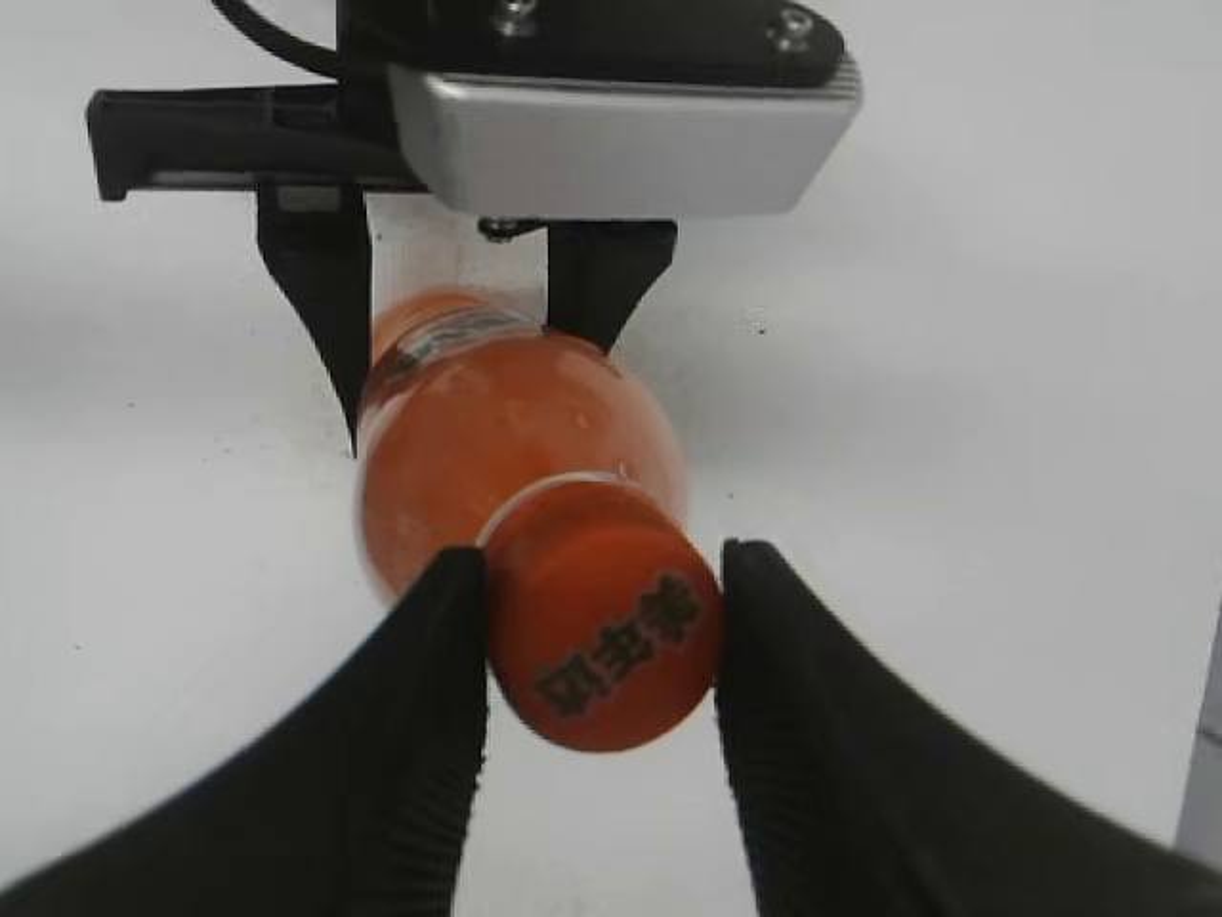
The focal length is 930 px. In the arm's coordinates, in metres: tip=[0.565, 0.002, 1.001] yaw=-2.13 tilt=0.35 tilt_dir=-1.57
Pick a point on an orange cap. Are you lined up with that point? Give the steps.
Orange cap: pixel (606, 637)
Going straight down, the gripper lands at: (606, 620)
Offset right in the picture: about -0.003 m
Offset up in the picture: about 0.003 m
Picture right, in the arm's axes = (cos(yaw), sin(yaw)) = (cos(-2.13), sin(-2.13)) = (-0.531, -0.848)
Picture up, in the arm's axes = (-sin(yaw), cos(yaw)) = (0.848, -0.531)
Move = offset right * picture right + offset up * picture up = -0.003 * (-0.531, -0.848) + 0.003 * (0.848, -0.531) = (0.004, 0.001) m
New position = tip + move = (0.565, 0.002) + (0.004, 0.001) = (0.569, 0.003) m
Length of the move = sqrt(0.004^2 + 0.001^2) = 0.004 m
Lined up (within 0.02 m)? 0.004 < 0.02, so yes
